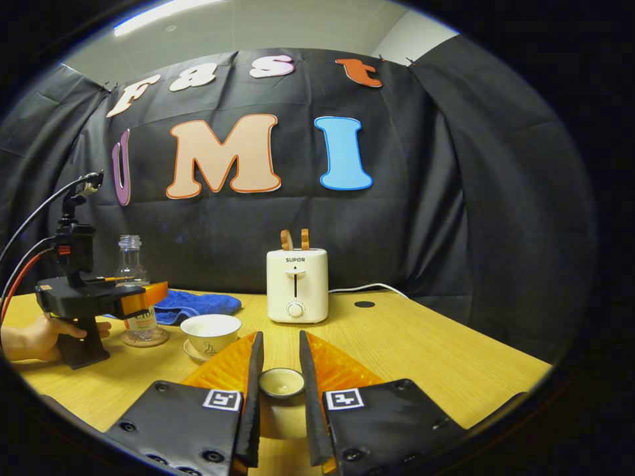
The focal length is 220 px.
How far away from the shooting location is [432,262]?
2.107 feet

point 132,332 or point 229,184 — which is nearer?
point 132,332

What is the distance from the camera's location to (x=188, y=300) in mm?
411

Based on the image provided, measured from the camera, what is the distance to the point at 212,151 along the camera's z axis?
0.57 metres

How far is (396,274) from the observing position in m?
0.66

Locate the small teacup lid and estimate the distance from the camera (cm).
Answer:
(281, 382), 8.7 cm

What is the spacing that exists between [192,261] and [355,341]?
58.2 cm

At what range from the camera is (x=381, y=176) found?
0.64 metres

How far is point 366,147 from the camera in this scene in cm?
64.1

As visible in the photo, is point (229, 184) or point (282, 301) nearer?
point (282, 301)

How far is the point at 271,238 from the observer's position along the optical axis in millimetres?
634

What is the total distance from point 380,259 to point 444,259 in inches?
9.59

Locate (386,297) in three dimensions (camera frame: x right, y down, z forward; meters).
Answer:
(0.218, 0.202, 0.600)

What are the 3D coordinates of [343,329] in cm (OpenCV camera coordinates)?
(5.7, 20.2, 37.7)

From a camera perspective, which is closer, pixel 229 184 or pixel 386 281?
pixel 229 184

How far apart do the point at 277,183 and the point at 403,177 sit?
0.41m

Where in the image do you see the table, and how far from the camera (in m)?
[428,357], 0.229 m

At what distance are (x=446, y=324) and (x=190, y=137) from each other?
94.5 cm

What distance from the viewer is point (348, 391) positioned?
63 millimetres
